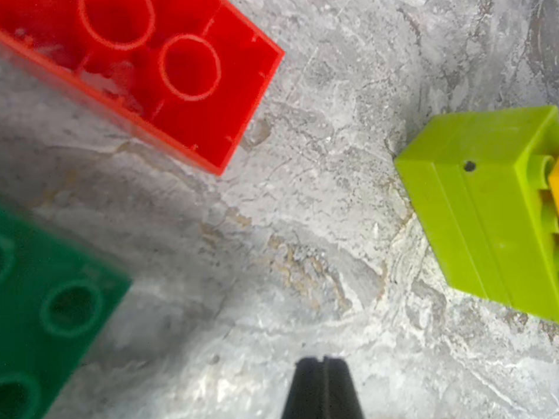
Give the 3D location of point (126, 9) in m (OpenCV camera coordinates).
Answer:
(-0.030, -0.038, 0.078)

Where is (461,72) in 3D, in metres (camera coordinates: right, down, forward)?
(0.080, -0.057, 0.160)

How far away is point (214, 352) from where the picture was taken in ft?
0.38

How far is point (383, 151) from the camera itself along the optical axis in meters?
0.14

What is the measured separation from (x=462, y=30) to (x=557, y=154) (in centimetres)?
7.0

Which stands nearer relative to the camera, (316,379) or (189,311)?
(316,379)

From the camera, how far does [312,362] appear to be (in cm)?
9.5

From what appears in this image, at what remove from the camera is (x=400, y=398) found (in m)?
0.16

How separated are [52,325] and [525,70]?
0.22m

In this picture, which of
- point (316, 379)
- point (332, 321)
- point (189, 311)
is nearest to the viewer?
point (316, 379)

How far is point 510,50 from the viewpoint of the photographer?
178mm

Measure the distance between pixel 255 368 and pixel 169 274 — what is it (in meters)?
0.04

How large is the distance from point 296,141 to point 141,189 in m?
0.05

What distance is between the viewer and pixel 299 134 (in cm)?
12.3

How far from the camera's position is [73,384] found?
0.328 ft

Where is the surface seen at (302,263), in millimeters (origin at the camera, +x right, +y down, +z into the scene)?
(8, 15, 129)

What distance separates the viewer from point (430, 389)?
168 millimetres

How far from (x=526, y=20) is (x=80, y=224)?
21.7 cm

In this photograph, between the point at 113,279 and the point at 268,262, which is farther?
the point at 268,262

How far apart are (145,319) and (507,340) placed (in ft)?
0.59

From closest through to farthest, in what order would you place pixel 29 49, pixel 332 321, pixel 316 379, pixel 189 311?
pixel 29 49, pixel 316 379, pixel 189 311, pixel 332 321

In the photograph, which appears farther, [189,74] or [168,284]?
[168,284]

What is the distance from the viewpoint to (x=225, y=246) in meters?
0.12
